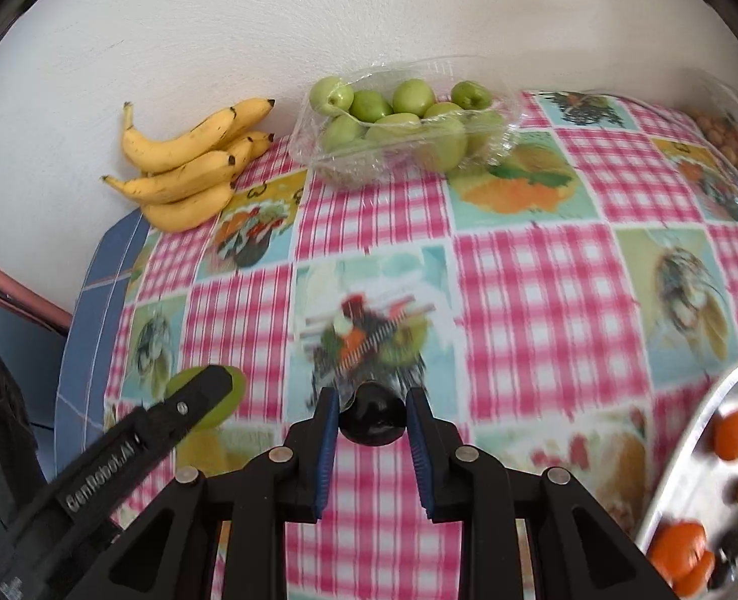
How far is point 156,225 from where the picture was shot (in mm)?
330

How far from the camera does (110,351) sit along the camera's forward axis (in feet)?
1.02

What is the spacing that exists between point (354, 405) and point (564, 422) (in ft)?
0.41

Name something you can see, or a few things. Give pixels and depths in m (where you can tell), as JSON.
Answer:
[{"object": "clear plastic bag", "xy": [401, 123]}, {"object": "small dark fruit", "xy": [372, 420], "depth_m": 0.115}, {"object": "metal tray", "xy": [692, 425]}]

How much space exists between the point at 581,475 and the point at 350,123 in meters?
0.33

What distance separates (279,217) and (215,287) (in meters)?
0.09

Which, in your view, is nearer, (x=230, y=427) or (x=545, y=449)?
(x=545, y=449)

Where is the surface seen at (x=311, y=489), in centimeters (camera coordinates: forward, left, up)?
(6.4, 1.4, -4.6)

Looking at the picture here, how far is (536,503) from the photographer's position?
0.189 ft

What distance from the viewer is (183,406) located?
4.59 inches

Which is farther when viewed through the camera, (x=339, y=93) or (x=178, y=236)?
(x=178, y=236)

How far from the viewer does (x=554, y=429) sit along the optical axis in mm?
143

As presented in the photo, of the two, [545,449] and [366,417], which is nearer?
[366,417]

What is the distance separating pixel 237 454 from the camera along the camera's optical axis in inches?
7.79

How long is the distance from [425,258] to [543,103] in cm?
23.9

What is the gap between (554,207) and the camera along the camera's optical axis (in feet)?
0.64

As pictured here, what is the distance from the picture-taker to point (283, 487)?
0.213ft

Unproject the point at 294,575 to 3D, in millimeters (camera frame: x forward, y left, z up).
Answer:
(147, 53, -190)
